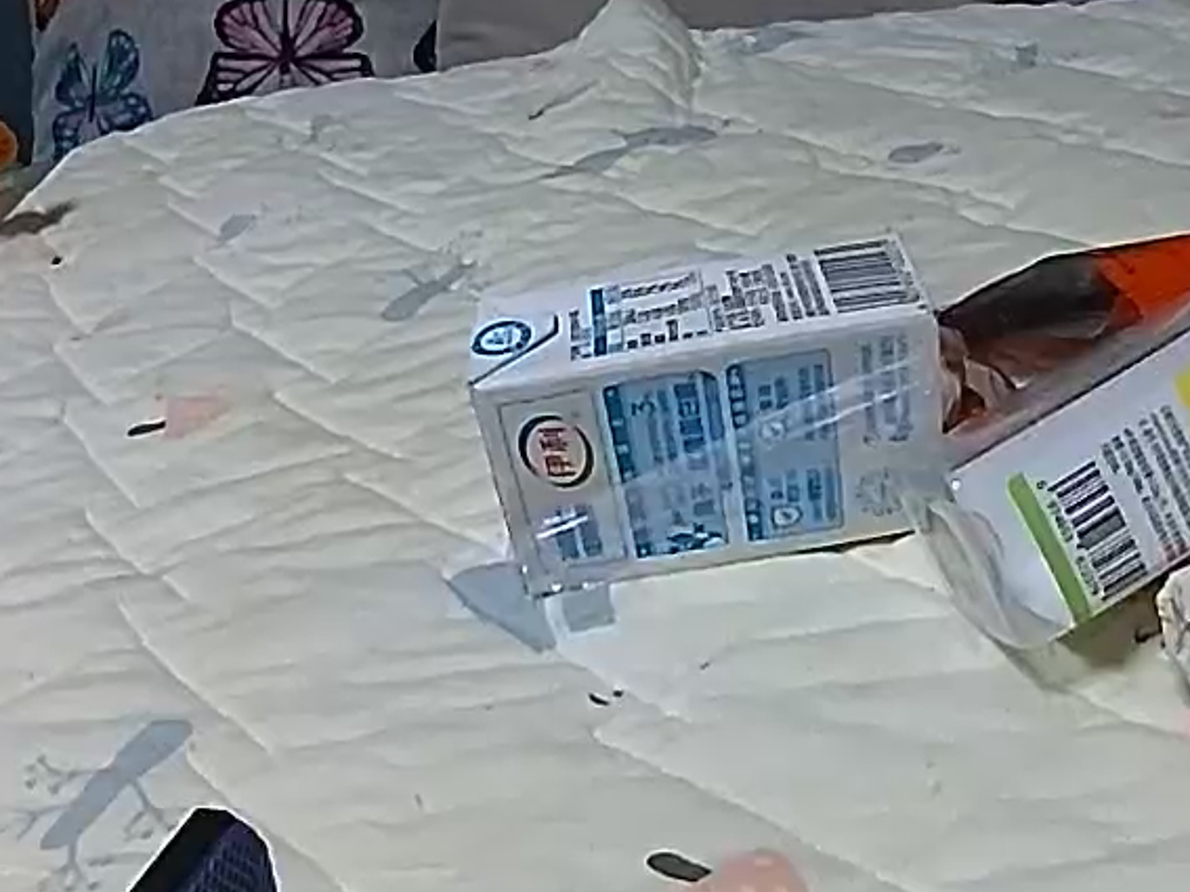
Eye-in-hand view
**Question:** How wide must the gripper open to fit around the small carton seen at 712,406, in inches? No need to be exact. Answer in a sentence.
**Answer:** In reality, the small carton seen at 712,406 is 3 in wide.

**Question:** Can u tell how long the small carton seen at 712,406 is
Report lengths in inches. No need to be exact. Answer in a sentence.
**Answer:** The longest side of the small carton seen at 712,406 is approximately 4 in.

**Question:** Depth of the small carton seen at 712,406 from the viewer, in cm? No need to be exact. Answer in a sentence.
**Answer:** The small carton seen at 712,406 sits 29 cm from the camera.

